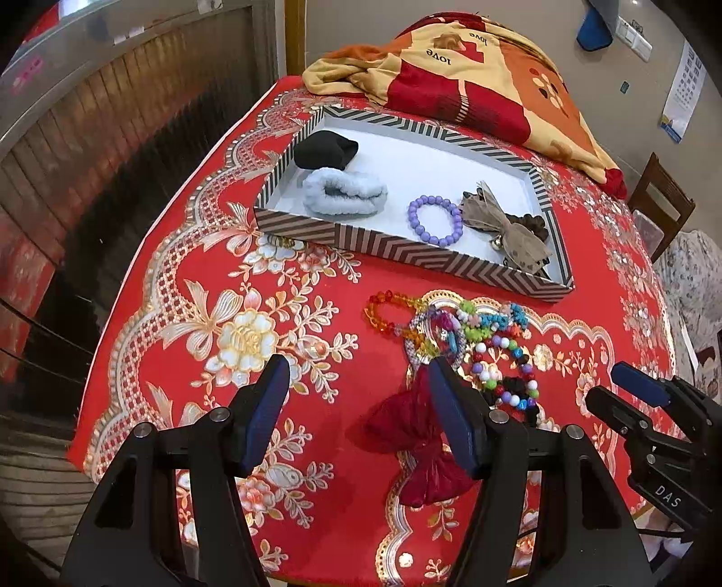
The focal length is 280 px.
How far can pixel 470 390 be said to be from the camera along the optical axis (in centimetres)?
9.1

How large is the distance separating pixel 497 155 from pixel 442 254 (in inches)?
9.62

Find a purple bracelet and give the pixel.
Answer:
[434, 220]

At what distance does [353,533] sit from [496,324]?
0.211 m

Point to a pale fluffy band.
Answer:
(344, 197)

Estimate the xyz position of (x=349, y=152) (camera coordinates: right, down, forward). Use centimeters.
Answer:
(-1.0, -17.5, 30.7)

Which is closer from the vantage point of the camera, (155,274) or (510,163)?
(155,274)

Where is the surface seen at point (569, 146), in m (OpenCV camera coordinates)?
(0.438, -0.309, 0.385)

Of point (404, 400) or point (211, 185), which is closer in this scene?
point (404, 400)

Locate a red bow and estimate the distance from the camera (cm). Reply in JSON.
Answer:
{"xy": [405, 433], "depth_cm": 17.4}

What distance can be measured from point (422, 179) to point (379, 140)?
96 millimetres

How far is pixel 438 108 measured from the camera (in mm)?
386

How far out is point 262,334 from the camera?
217 millimetres

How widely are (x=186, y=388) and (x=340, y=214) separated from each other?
212 mm

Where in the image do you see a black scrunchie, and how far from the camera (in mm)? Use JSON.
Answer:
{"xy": [325, 152], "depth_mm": 243}

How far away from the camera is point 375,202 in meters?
0.266

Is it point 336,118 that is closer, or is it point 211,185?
point 211,185

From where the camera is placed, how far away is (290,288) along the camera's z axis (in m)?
0.238

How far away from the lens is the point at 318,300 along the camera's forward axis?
23.4cm

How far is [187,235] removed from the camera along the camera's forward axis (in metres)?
0.254

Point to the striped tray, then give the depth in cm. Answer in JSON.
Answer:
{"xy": [405, 253], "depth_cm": 24.1}

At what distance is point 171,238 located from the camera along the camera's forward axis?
25.1cm

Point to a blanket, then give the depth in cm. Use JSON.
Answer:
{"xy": [474, 72], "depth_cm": 39.3}
